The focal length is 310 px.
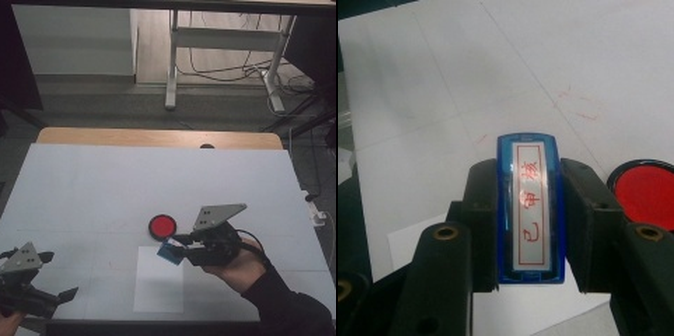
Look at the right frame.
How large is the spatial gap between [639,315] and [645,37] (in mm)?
372

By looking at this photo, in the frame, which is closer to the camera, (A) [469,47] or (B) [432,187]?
(B) [432,187]

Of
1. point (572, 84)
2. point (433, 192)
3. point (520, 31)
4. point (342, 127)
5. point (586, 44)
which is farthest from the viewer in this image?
point (342, 127)

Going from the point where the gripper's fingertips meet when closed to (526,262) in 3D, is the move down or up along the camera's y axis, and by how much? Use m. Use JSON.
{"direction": "down", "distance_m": 0.019}

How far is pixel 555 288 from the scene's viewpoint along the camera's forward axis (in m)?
0.208

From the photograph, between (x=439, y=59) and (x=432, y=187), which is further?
(x=439, y=59)

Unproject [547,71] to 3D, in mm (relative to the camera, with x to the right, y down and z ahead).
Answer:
(45, -105, 334)

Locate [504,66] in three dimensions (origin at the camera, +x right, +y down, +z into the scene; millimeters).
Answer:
(-3, -115, 344)

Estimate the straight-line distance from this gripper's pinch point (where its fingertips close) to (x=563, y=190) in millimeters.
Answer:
24

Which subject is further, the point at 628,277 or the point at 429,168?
the point at 429,168

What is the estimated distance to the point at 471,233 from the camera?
0.075 metres

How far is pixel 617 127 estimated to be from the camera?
0.284 m

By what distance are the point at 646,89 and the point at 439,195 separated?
230mm

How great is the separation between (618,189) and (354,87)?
11.92 inches

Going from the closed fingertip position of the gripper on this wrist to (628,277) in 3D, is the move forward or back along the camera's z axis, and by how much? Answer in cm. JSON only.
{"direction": "back", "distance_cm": 4.4}

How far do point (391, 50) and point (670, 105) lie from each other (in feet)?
1.064

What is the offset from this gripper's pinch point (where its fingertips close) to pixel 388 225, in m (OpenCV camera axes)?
(-0.101, 0.041, 0.131)

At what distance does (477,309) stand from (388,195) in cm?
12.2

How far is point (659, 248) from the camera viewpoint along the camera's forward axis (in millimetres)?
65

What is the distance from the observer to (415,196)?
257 millimetres

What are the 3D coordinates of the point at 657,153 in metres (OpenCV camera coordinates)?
(0.131, -0.013, 0.264)

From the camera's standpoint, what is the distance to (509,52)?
0.359 m

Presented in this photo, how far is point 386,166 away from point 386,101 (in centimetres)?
8.8

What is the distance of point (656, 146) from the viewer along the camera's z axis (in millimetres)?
268

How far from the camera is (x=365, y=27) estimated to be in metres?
0.413

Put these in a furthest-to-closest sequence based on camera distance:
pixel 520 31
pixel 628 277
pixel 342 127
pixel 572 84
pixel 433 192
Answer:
1. pixel 342 127
2. pixel 520 31
3. pixel 572 84
4. pixel 433 192
5. pixel 628 277

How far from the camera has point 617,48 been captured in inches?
13.72
